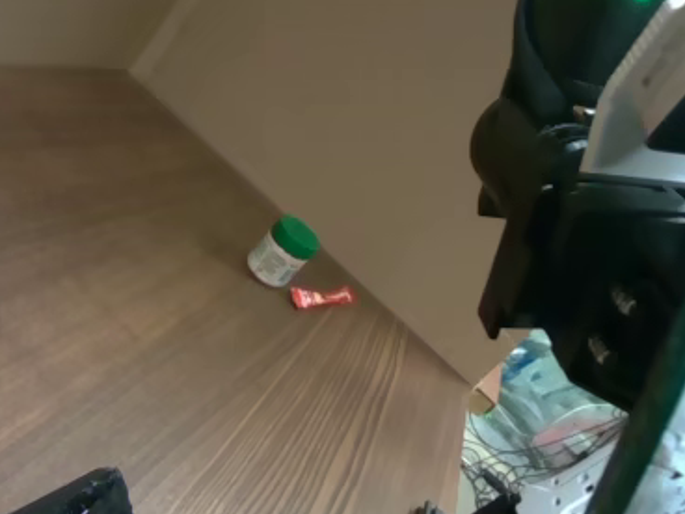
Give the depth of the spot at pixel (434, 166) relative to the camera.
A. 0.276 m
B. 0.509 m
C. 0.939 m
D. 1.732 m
C
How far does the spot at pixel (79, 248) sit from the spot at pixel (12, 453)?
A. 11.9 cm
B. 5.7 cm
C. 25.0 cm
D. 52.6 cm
C
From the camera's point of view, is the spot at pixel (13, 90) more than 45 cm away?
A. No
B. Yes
B
